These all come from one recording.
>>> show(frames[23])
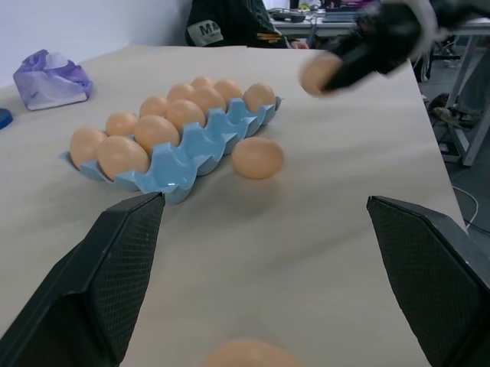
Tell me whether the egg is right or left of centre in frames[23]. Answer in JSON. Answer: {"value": "left"}
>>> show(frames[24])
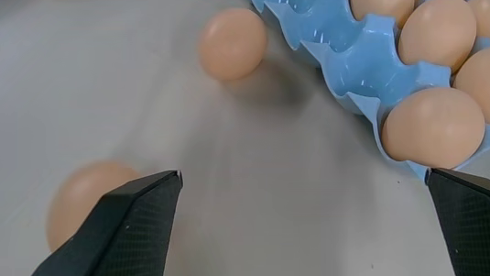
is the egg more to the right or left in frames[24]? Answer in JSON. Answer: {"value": "right"}
